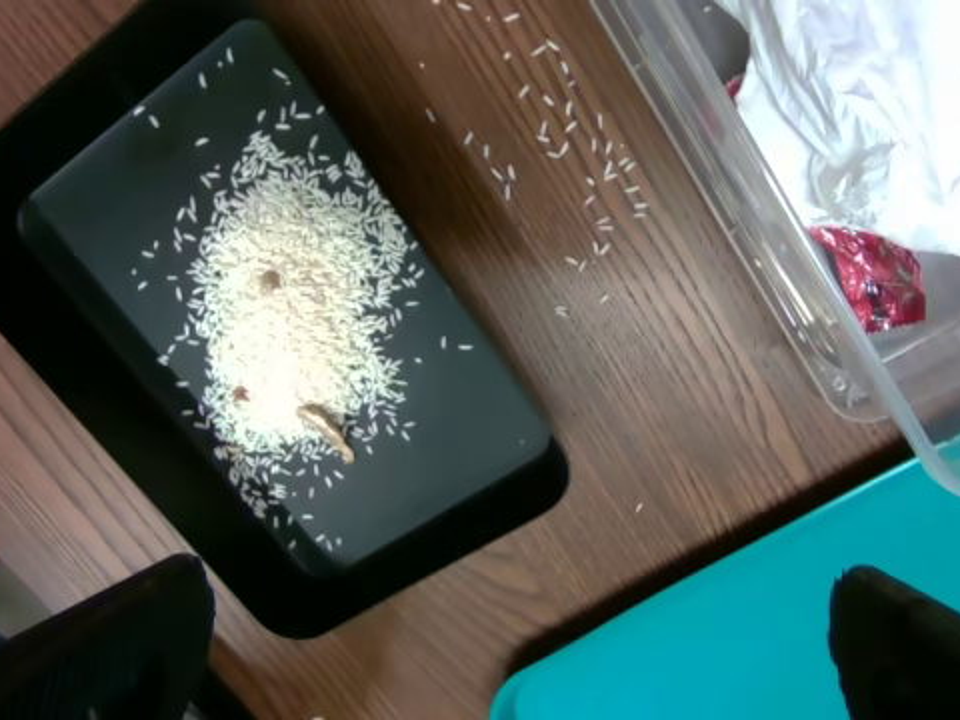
Operator: Under 780 mm from my fingertips to the black tray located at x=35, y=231?
Robot: Yes.
Operator: how much do we shift the wrist sideways to center the fingers on the red wrapper located at x=879, y=269
Report lengths in millimeters.
Robot: 155 mm right.
Operator: What distance is the red wrapper located at x=879, y=269 from the camera at in millimeters?
Robot: 282 mm.
